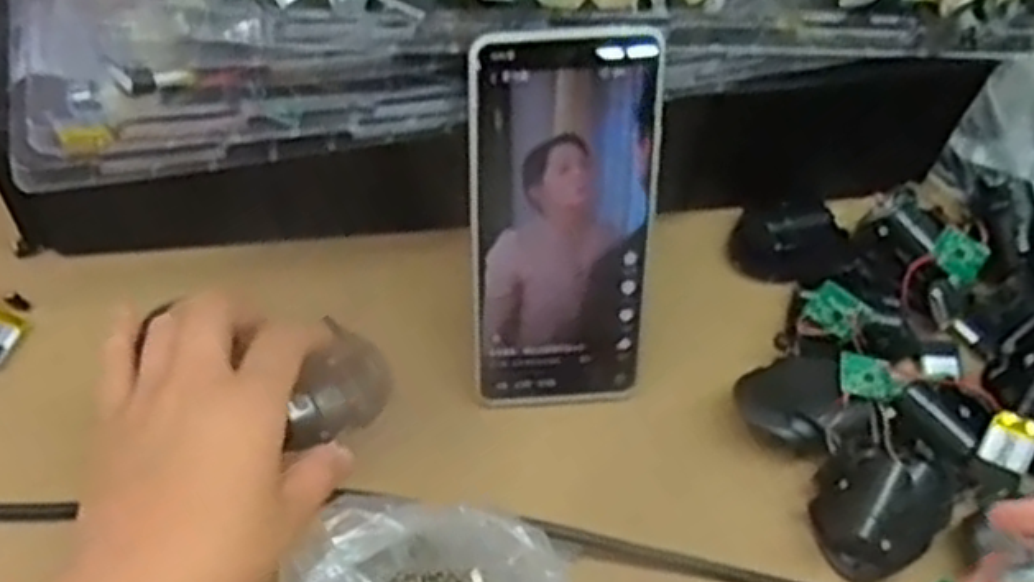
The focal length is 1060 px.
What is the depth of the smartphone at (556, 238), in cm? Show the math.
Edges: (565, 28), (565, 401)
Real span parallel to the image plane ≈ 16.3 cm
Apparent span = 401 - 28 = 373 px
Depth = focal length × real span / apparent span = 1060 × 16.3 / 373 = 46.3 cm
